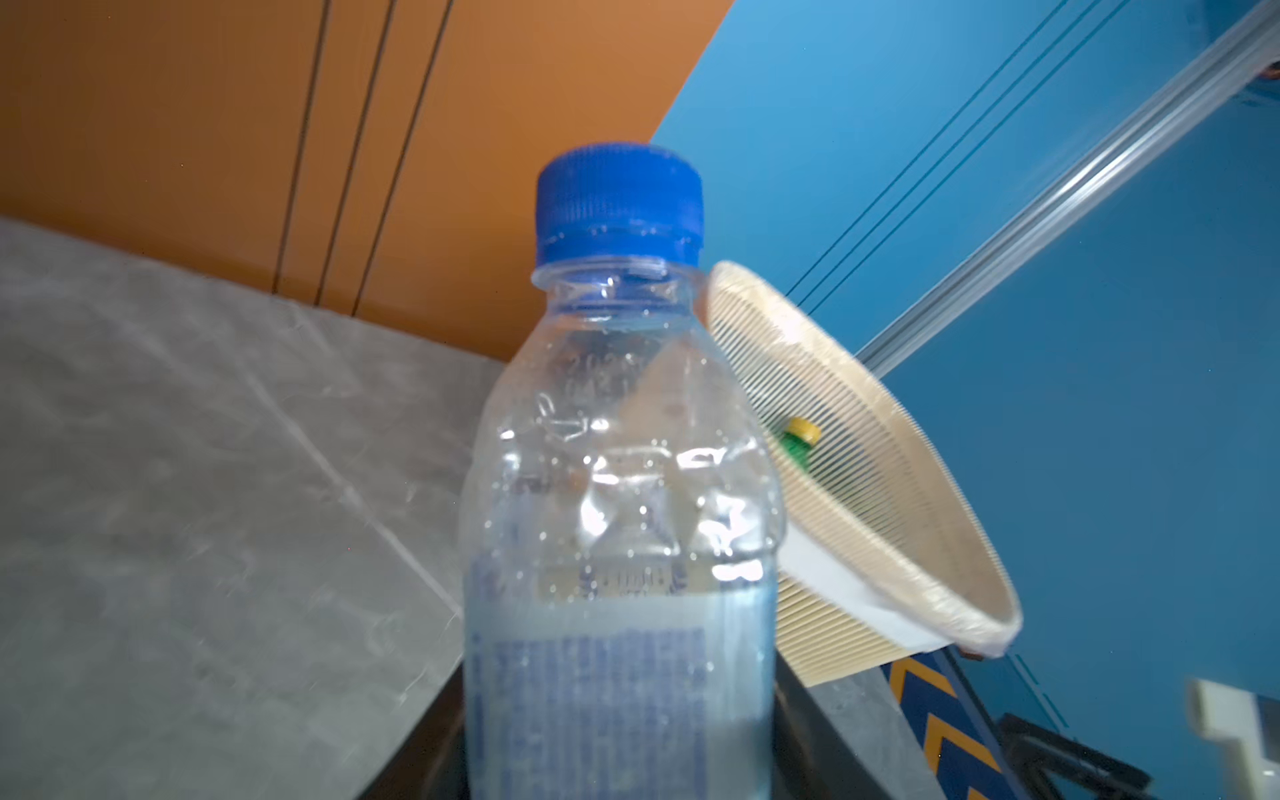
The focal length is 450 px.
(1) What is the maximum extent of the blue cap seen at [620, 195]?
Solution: 2.8 centimeters.
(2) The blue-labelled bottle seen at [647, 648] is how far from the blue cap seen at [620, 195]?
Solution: 6.2 centimeters.
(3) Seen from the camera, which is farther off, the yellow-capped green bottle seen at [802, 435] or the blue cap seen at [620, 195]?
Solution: The yellow-capped green bottle.
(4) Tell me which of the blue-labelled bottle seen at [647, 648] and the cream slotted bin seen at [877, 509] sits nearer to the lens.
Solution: The blue-labelled bottle.
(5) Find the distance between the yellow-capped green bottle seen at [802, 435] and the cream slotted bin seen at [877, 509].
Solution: 8.4 centimeters.
